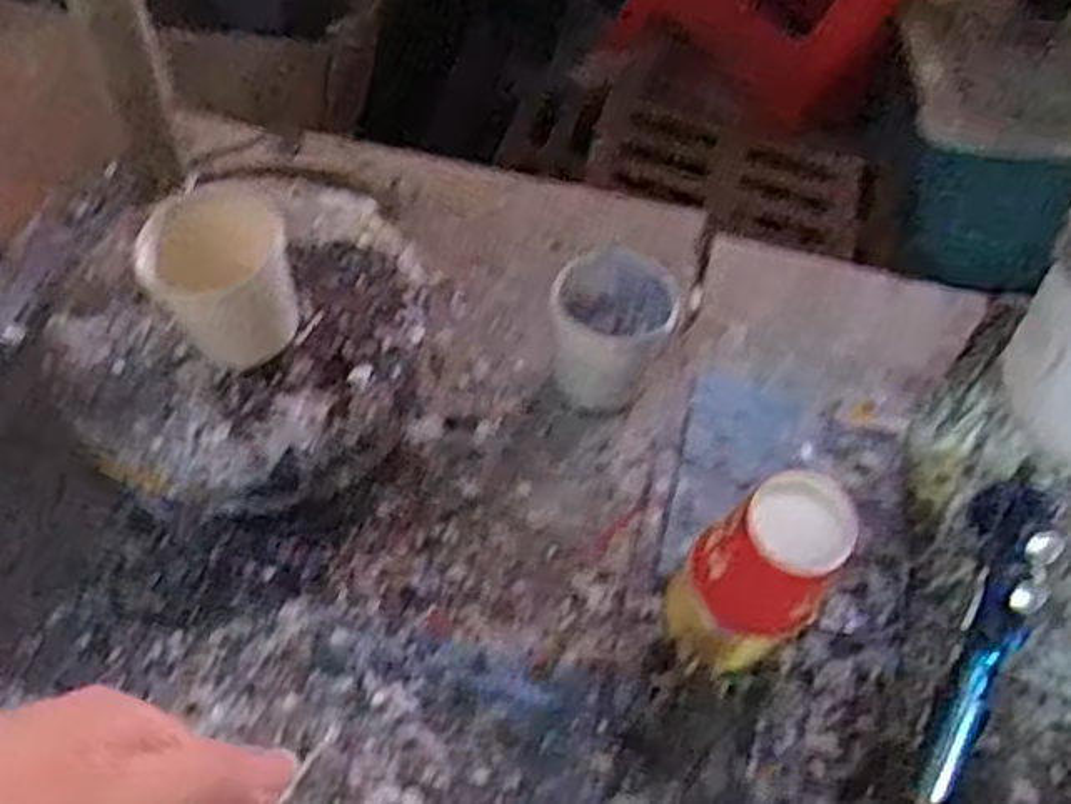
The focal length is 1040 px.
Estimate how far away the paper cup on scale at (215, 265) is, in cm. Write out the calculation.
Endpoints: (228, 182), (228, 368)
True size ≈ 11.0 cm
Size in the image = 368 − 182 = 186 px
Depth = focal length × true size ÷ size in the image = 1040 × 11.0 ÷ 186 = 61.5 cm
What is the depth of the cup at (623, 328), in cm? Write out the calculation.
Endpoints: (615, 246), (615, 411)
True size ≈ 10.7 cm
Size in the image = 411 − 246 = 165 px
Depth = focal length × true size ÷ size in the image = 1040 × 10.7 ÷ 165 = 67.4 cm
